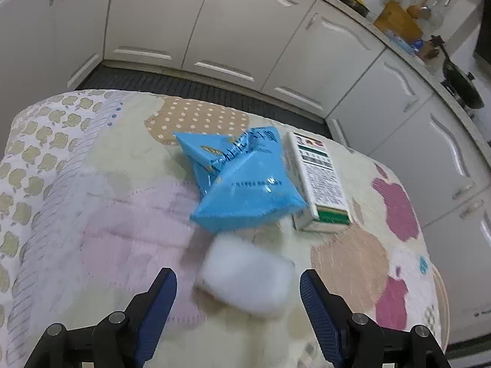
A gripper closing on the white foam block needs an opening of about 4.0 cm.
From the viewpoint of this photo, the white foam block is 13.5 cm away.
